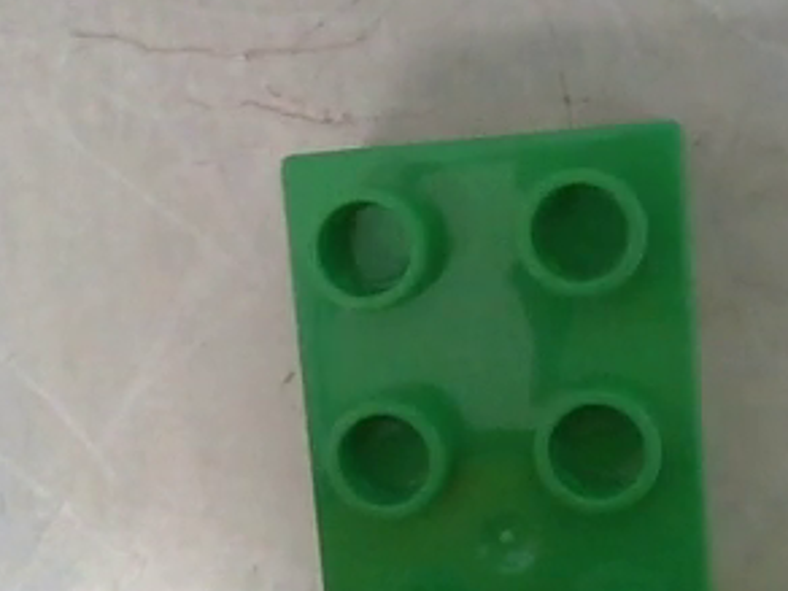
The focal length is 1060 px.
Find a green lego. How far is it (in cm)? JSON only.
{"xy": [489, 284], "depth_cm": 7.9}
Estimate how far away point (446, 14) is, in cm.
9.9
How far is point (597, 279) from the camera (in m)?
0.07
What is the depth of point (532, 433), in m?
0.08
